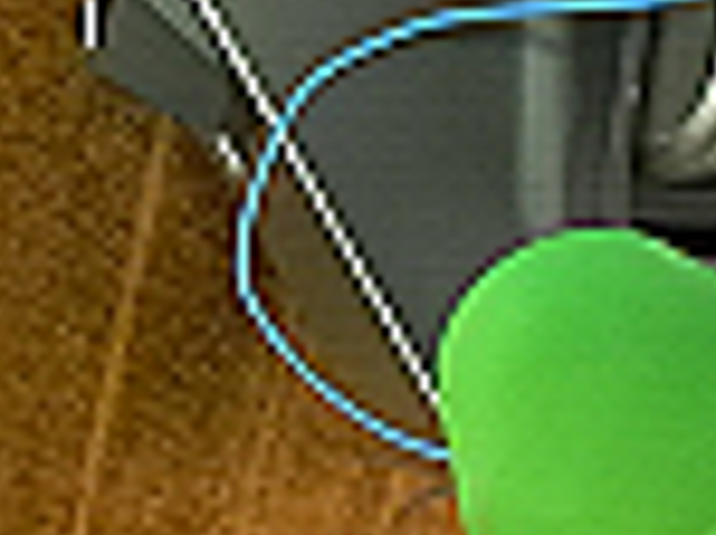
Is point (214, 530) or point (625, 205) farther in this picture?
point (214, 530)

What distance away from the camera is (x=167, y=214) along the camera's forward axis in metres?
0.686

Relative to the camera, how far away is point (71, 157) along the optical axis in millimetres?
656

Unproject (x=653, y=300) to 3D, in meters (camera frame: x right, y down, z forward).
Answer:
(0.053, 0.006, 0.157)

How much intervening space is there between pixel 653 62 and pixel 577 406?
0.285m

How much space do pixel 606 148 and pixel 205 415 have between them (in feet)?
1.507

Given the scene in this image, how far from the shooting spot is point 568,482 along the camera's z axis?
0.407ft

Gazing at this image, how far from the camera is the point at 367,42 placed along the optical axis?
0.372 m

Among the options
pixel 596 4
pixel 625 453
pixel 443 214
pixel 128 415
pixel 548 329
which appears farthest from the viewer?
pixel 128 415

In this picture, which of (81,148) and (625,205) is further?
(81,148)

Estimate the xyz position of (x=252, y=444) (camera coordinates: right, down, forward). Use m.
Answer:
(-0.092, 0.154, 0.759)

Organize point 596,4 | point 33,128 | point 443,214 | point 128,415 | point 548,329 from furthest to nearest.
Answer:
point 128,415, point 33,128, point 443,214, point 596,4, point 548,329

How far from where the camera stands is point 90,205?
2.196 feet

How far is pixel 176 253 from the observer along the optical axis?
2.284ft

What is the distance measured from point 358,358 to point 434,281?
0.191ft

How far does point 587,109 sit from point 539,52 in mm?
34

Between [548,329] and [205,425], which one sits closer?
[548,329]

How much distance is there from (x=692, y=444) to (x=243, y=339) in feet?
2.081

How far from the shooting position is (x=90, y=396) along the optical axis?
0.710 metres

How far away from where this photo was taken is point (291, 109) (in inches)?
14.54

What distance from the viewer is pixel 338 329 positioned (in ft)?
1.399

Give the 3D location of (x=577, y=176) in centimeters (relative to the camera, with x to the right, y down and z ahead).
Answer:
(10.1, -4.2, 40.1)

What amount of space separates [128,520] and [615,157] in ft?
1.778
